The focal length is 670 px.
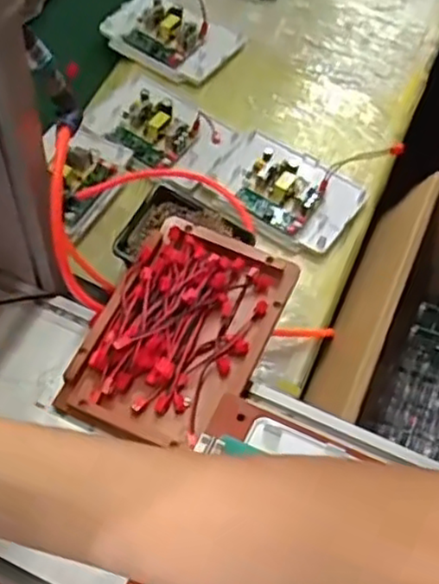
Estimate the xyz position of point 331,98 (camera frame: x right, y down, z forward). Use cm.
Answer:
(15.7, -27.1, 103.1)

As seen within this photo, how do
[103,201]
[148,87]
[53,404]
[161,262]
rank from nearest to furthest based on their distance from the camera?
[53,404]
[161,262]
[103,201]
[148,87]

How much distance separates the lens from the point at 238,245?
663 millimetres

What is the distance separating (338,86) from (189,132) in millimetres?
258

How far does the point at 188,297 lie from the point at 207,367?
6.7 centimetres

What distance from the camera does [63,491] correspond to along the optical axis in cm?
31.7

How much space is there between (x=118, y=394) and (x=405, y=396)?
1.630 feet

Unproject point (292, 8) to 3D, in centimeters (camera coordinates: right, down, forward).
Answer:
(11.1, -44.2, 115.5)

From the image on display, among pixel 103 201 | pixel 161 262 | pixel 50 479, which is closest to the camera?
pixel 50 479

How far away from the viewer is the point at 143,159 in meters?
0.910

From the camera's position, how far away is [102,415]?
1.813 feet

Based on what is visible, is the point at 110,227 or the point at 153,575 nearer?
the point at 153,575

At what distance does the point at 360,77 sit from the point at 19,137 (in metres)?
0.692

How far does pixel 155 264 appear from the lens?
634 mm

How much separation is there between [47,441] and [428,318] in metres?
0.752

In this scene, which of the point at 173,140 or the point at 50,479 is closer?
the point at 50,479

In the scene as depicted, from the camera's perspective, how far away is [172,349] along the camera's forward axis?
594 mm

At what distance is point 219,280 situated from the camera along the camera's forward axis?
2.118 ft

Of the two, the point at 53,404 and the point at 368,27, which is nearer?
the point at 53,404

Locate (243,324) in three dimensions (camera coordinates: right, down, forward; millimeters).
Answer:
(21, 32, 628)

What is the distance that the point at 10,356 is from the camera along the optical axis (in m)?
0.591

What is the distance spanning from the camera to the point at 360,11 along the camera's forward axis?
1147 millimetres

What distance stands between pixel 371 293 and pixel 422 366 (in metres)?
0.172
